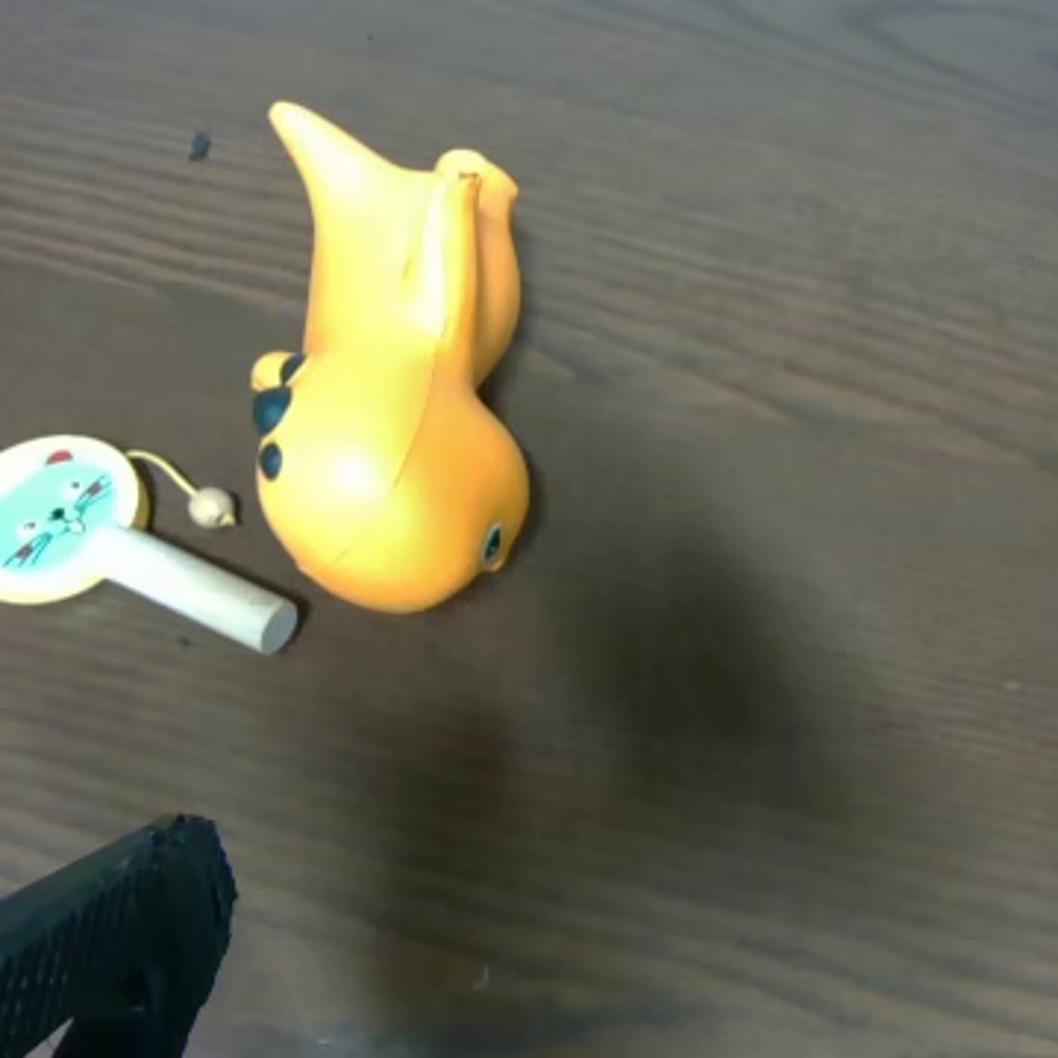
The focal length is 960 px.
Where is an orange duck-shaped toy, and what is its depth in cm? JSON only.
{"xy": [395, 468], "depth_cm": 22.1}
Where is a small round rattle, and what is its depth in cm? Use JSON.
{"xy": [48, 512], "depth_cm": 26.0}
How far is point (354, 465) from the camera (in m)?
0.22
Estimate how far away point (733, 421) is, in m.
0.32
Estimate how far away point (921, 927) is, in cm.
24.7
